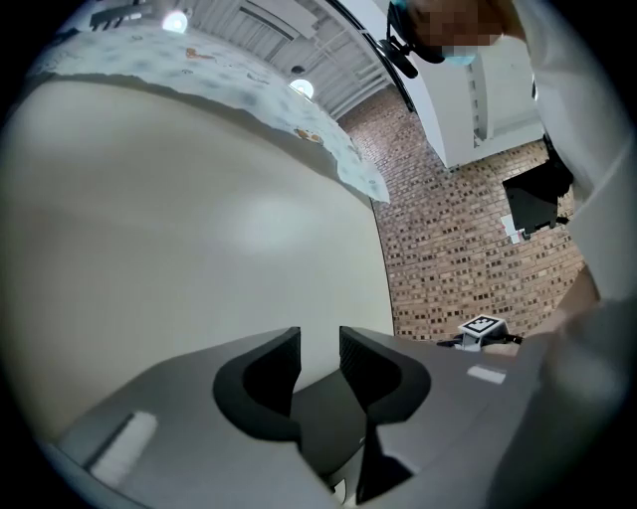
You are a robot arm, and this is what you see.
**Question:** Which is the more distant of the point at 404,215 and the point at 286,135?
**Answer:** point at 404,215

**Question:** Please verify whether the lens is less than 4 inches from the point at 320,297. (yes/no)
**Answer:** no

**Question:** Out of the point at 296,200 and the point at 373,342, which is closer in?
**Answer:** point at 373,342

**Question:** The point at 318,126: less than 5.5 inches from camera? (yes/no)
**Answer:** no

